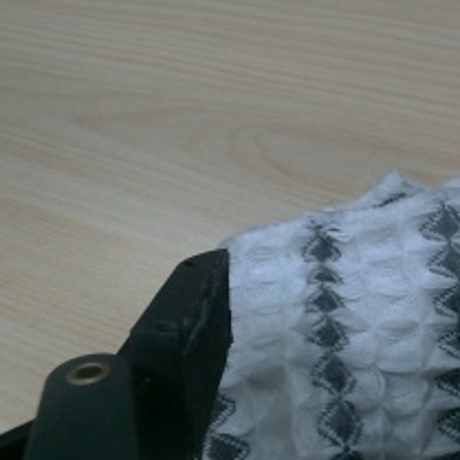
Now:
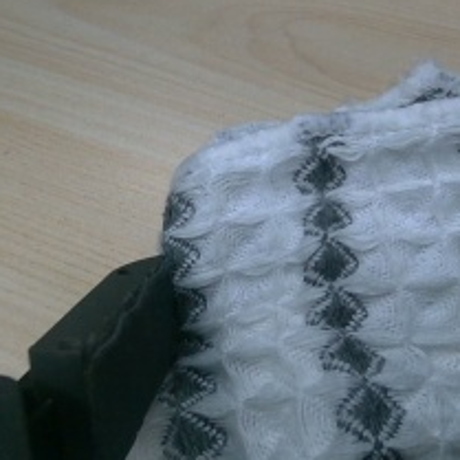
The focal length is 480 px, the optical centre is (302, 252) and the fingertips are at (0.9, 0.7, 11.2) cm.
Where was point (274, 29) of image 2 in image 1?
[248, 140]
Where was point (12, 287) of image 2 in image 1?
[44, 346]
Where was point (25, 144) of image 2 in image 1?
[52, 233]
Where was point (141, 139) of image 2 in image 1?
[145, 229]
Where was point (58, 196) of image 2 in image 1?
[79, 275]
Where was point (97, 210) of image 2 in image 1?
[111, 285]
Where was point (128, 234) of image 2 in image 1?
[135, 303]
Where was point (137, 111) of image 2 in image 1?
[141, 206]
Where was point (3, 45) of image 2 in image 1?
[33, 153]
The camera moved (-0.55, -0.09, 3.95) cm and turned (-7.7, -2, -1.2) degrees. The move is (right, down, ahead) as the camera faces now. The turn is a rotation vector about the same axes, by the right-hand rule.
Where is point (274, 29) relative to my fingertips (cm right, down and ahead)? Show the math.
Match in image 1: (248, 140)
Lens distortion: small
Without the rotation = (248, 140) rotated by (7.7, 2, 1.2) degrees = (266, 69)
Shift in y = 69 - 29 = 40 px
Pixels from centre = 69 - 252 = -183 px
Depth = (focal length * move down - pixels from centre * move ahead) / shift = (480 * (-0.09) - (-183) * 3.95) / 40 = (-43.2 - (-722.85)) / 40 = 679.65 / 40 = 17.0 cm
Right of the camera = (x - centre x) * depth / focal length = (274 - 302) * 17.0 / 480 = -1.0 cm
Down from the camera = (y - centre y) * depth / focal length = (29 - 252) * 17.0 / 480 = -7.9 cm
From the fingertips = (right, down, depth) - fingertips = (-1.0, -7.9, 17.0) - (0.9, 0.7, 11.2) = (-1.9, -8.6, 5.8) cm
If I closed now, would that point be between the fingertips? no
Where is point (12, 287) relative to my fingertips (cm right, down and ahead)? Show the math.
Match in image 1: (44, 346)
Lens distortion: small
Without the rotation = (44, 346) rotated by (7.7, 2, 1.2) degrees = (68, 274)
Shift in x = 68 - 12 = 56 px
Pixels from centre = 68 - 302 = -234 px
Depth = (focal length * move right - pixels from centre * move ahead) / shift = (480 * (-0.55) - (-234) * 3.95) / 56 = (-264 - (-924.3)) / 56 = 660.3 / 56 = 11.8 cm
Right of the camera = (x - centre x) * depth / focal length = (12 - 302) * 11.8 / 480 = -7.1 cm
Down from the camera = (y - centre y) * depth / focal length = (287 - 252) * 11.8 / 480 = 0.9 cm
From the fingertips = (right, down, depth) - fingertips = (-7.1, 0.9, 11.8) - (0.9, 0.7, 11.2) = (-8.0, 0.2, 0.6) cm
If I closed now, would that point be between the fingertips? no
